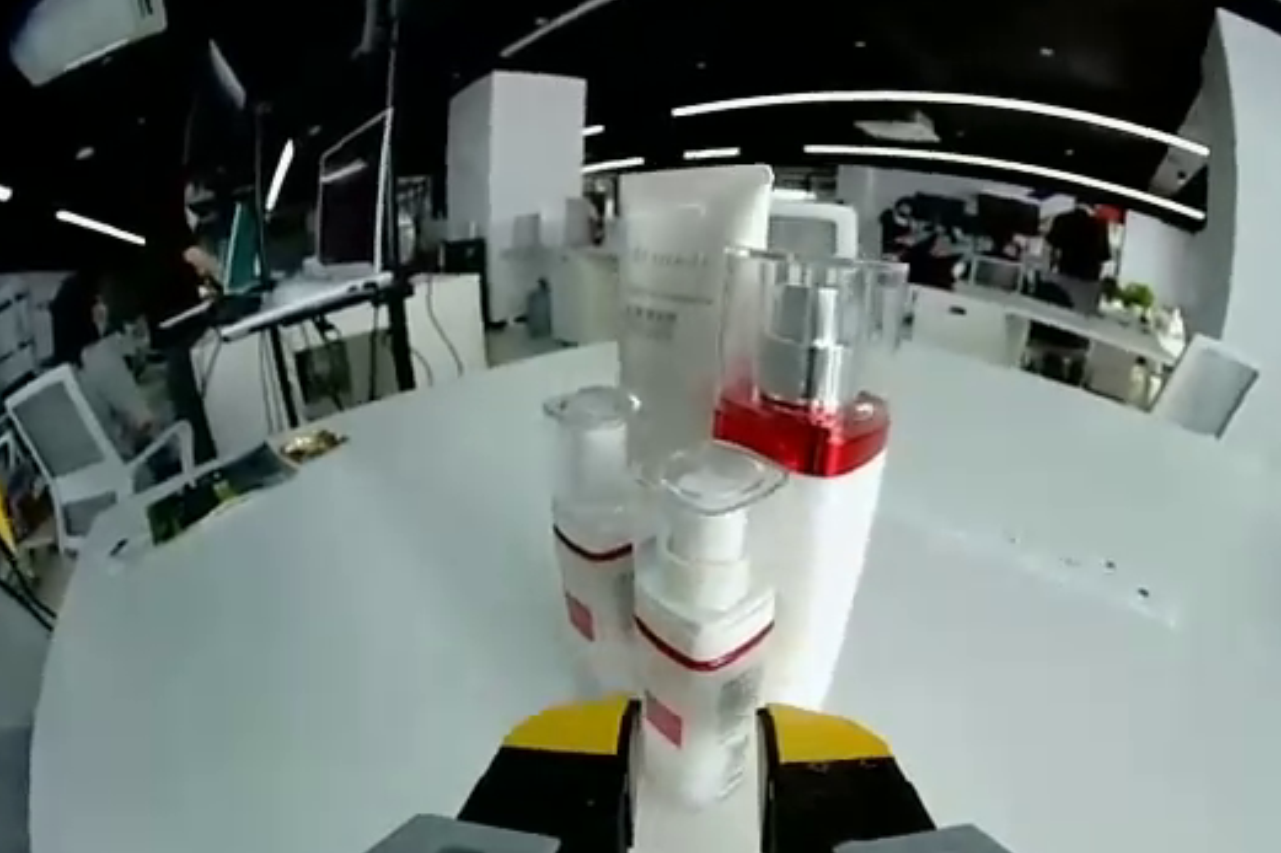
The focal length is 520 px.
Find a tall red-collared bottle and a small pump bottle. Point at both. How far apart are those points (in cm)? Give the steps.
Tall red-collared bottle: pixel (807, 323), depth ≈ 10.7 cm
Small pump bottle: pixel (701, 598), depth ≈ 10.7 cm
Difference in the image plane ≈ 6.3 cm
Depth difference = 10.7 − 10.7 = 0.0 cm
Total distance = √(difference in the image plane² + depth difference²) = √(6.3² + 0.0²) = 6.3 cm
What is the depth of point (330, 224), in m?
0.662
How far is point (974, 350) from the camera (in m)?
1.877
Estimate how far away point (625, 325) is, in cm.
15.0
